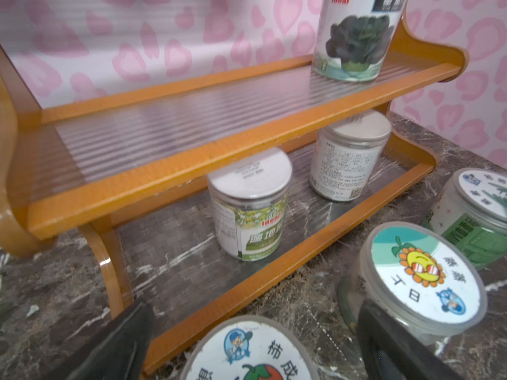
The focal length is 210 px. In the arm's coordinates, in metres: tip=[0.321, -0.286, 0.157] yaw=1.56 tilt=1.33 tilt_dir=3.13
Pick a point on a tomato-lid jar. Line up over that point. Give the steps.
Tomato-lid jar: at (249, 352)
Spot straight below the gripper: (252, 348)
Gap right in the image ≈ -0.002 m
Gap up in the image ≈ -0.002 m
Image right, in the arm's axes = (cos(yaw), sin(yaw)) = (cos(1.56), sin(1.56)) = (0.011, 1.000)
Image up, in the arm's axes = (-sin(yaw), cos(yaw)) = (-1.000, 0.011)
Move = gap right × image right + gap up × image up = -0.002 × (0.011, 1.000) + (-0.002) × (-1.000, 0.011) = (0.002, -0.002) m
Target = tip + move = (0.321, -0.286) + (0.002, -0.002) = (0.323, -0.288) m
Distance to move = √(0.002² + (-0.002)²) = 0.003 m
Lined up already (within 0.02 m)? 0.003 < 0.02, so yes
